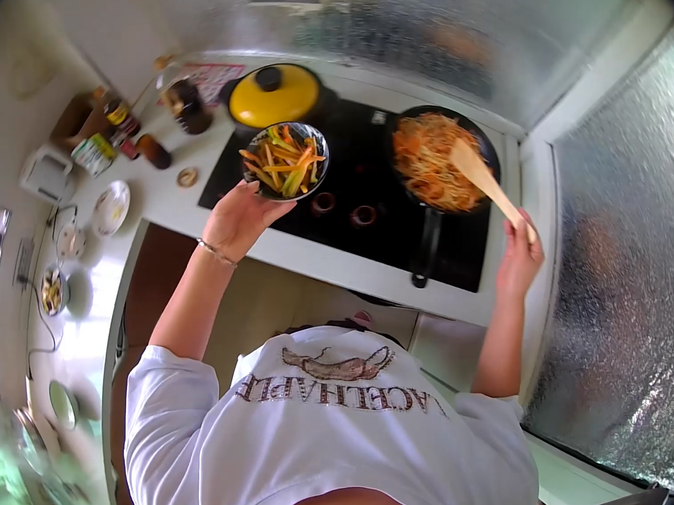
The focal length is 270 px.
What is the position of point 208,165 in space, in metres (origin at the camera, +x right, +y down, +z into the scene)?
(-0.334, -0.229, 0.631)

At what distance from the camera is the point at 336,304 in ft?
4.379

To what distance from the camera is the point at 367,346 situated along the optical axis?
1.303 feet

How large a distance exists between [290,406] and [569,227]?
61.5 centimetres

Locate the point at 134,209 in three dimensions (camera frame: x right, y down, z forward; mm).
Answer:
(-569, -122, 609)

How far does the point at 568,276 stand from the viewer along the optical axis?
40.4cm

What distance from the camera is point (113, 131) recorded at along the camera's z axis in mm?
544

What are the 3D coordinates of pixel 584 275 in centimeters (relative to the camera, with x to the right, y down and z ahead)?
(47.2, 4.2, 35.8)

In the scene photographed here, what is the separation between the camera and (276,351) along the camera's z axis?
1.100 ft

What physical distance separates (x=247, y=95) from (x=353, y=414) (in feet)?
1.813

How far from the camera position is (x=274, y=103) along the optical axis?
0.459m

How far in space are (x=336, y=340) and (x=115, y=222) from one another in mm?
693

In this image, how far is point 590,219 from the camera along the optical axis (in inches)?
14.38

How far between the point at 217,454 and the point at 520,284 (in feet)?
1.345

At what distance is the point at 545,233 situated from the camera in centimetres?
49.5

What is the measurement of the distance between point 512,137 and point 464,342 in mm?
659

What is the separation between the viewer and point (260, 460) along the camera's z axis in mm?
159

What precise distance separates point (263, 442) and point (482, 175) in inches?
17.43
